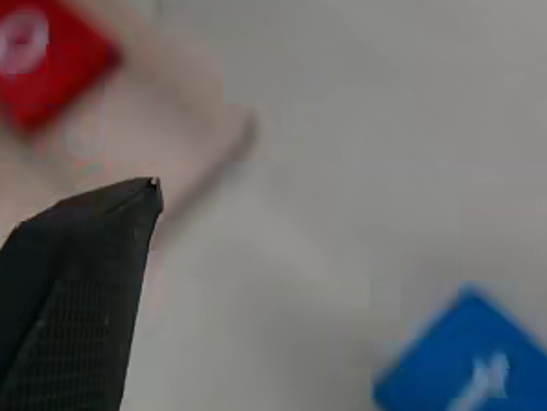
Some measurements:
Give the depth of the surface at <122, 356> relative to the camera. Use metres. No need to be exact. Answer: ~0.09m
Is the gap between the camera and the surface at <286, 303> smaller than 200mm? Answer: yes
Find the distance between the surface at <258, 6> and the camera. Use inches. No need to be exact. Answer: ~8in
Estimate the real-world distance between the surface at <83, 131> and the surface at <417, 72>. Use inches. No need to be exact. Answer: ~3in
